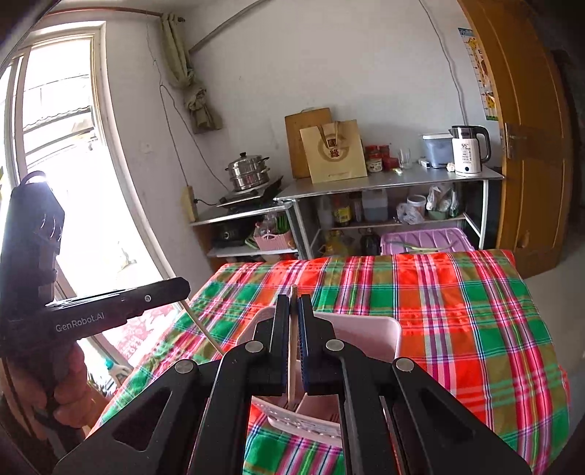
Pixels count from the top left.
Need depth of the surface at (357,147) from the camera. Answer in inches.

About 43in from the camera.

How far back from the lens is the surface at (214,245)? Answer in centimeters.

I'd say 158cm.

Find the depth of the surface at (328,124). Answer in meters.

It's about 1.05m away.

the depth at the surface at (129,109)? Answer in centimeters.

The surface at (129,109) sits about 90cm away.

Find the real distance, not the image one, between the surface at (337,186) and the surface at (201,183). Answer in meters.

Straight line: 0.98m.

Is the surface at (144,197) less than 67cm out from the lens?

no

